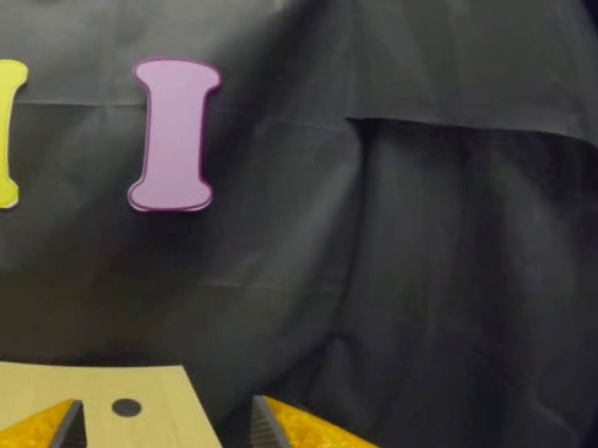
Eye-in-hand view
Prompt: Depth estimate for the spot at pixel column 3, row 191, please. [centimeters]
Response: 59.1 cm.

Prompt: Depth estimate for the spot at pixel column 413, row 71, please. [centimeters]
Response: 81.4 cm.

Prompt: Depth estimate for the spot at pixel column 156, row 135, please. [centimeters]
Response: 70.9 cm.

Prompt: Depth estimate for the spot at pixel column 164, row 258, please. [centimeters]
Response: 76.4 cm.

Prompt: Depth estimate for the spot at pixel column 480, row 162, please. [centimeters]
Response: 74.6 cm.

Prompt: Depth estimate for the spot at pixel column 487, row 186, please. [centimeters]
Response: 73.6 cm.

